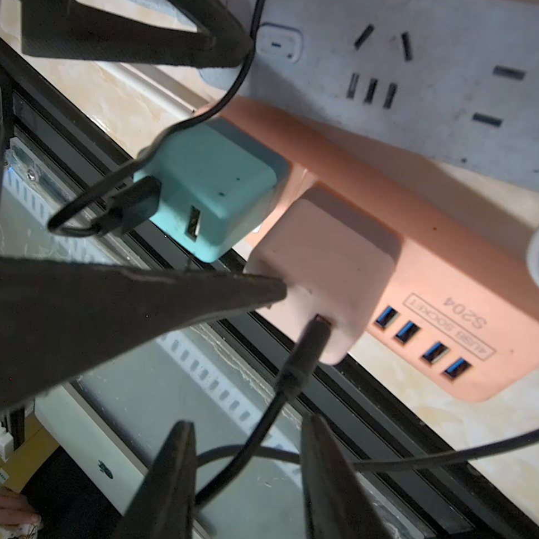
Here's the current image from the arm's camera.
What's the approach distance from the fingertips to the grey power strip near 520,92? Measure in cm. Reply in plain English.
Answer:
Approx. 4.9cm.
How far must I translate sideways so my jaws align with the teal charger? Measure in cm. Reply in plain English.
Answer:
Approximately 0.9cm left.
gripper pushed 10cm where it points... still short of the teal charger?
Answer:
No
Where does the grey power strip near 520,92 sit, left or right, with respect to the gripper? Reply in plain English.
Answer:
Right, I think.
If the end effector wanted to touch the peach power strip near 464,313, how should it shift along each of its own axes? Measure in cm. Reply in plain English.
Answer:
8.0cm right, 0.0cm up and 5.0cm forward in the hand's frame.
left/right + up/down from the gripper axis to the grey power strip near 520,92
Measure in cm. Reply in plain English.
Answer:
Aligning the claw with the grey power strip near 520,92 in the gripper frame takes 7.7cm right and 7.3cm up.
